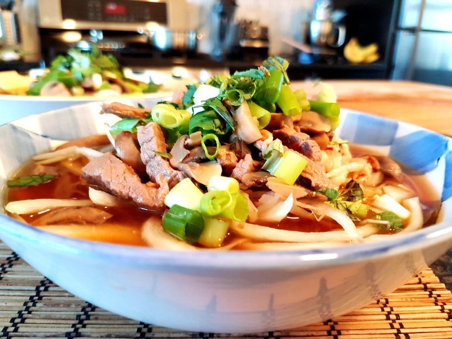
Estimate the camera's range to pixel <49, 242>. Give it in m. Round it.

0.17 m.

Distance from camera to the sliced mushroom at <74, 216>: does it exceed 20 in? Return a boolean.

False

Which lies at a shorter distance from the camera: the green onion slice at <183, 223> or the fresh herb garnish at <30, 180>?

The green onion slice.

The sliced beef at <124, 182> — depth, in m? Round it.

0.26 m.

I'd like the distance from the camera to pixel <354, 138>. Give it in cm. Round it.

36 cm.

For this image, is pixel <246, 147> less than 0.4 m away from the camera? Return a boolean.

True

